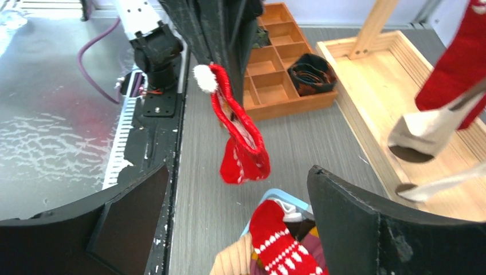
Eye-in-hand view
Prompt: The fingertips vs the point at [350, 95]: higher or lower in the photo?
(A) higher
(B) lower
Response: (B) lower

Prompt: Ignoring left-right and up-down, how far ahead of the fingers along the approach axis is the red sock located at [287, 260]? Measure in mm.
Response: 6 millimetres

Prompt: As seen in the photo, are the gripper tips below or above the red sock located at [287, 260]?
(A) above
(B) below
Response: (A) above

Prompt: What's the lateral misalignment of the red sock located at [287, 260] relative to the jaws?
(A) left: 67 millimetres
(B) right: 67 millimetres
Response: (B) right: 67 millimetres

